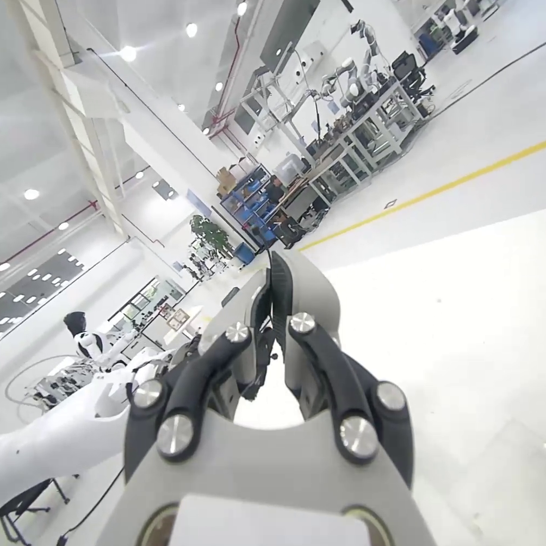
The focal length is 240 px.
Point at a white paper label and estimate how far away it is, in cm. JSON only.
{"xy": [215, 533], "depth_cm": 4.4}
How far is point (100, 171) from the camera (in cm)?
545.6
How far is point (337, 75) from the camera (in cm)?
359.1
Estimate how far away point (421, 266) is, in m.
0.497
